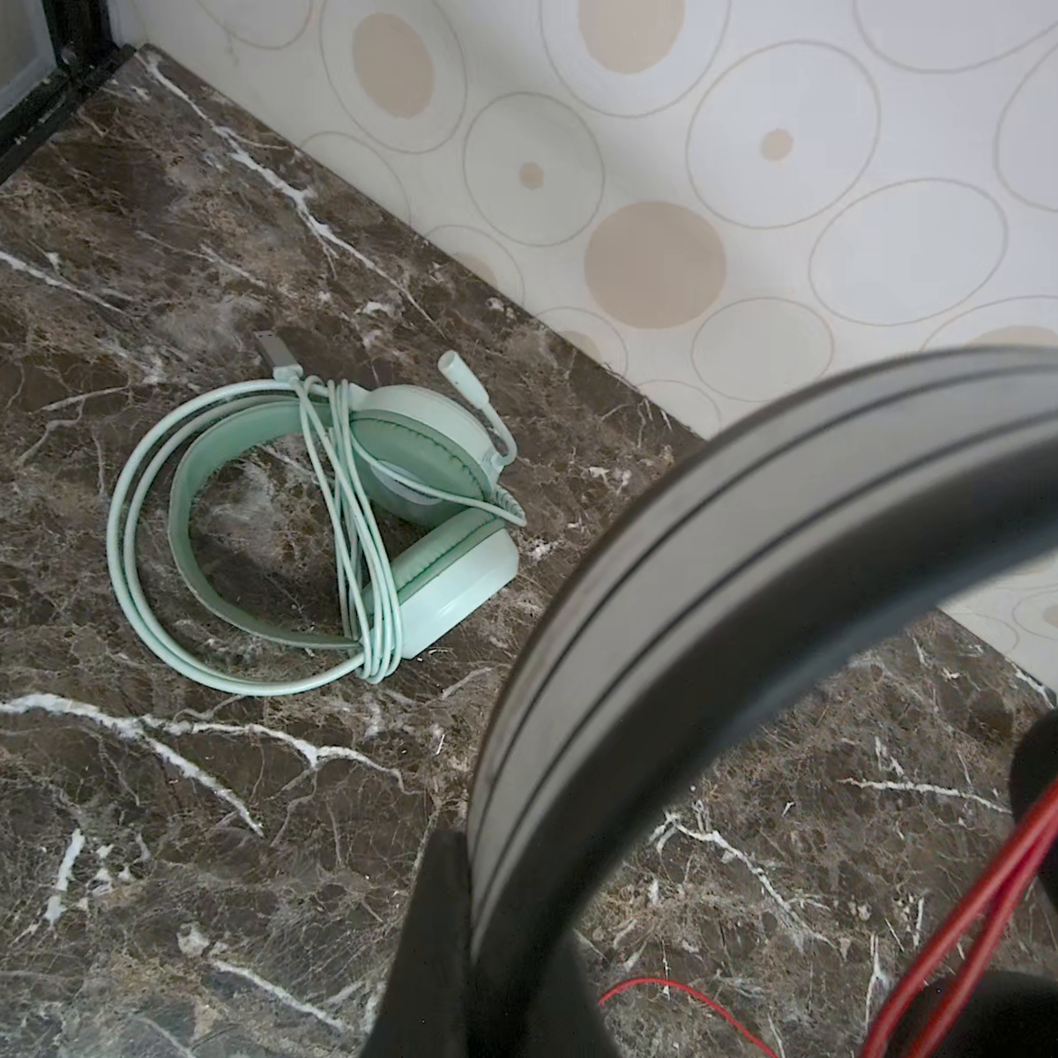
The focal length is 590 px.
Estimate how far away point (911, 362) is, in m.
0.065
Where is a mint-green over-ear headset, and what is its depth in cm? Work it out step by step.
Location: (402, 453)
Opposite edges: (215, 390), (421, 649)
Span in pixels = √((421 − 215)² + (649 − 390)²) = 331 px
Actual span ≈ 18.6 cm
Distance from the camera = focal length × actual span / span in pixels = 590 × 18.6 / 331 = 33.2 cm
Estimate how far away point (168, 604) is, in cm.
34.8
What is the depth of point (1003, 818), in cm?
60.8
